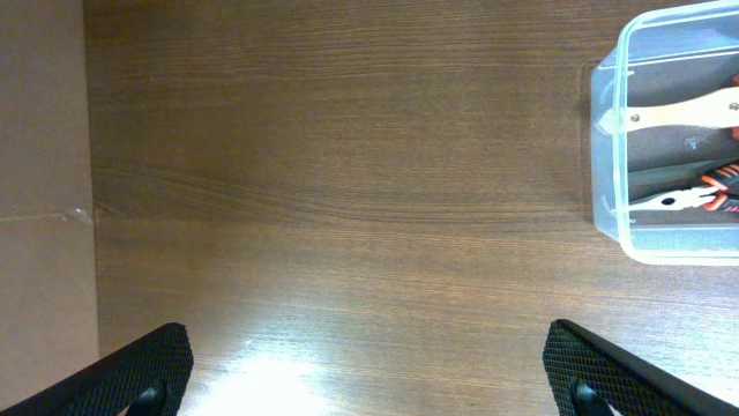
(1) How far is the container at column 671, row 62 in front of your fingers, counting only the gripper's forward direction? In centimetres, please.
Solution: 30.5 cm along the approach axis.
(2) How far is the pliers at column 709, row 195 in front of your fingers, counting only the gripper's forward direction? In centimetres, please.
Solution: 24.0 cm along the approach axis.
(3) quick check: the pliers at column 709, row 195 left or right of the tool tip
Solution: Hmm, right.
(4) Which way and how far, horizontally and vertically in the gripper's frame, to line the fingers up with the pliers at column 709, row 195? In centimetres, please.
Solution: In the tool frame, pointing the fingers straight at the pliers at column 709, row 195 calls for a shift of 30.8 cm to the right and 6.5 cm down.
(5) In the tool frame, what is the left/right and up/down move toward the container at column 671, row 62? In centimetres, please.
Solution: Go 28.3 cm to the right and 4.3 cm up.
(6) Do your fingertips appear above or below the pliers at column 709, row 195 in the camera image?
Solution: In the camera image, the fingertips are below the pliers at column 709, row 195.
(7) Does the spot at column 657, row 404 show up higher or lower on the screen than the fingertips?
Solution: The spot at column 657, row 404 is lower in the shot.
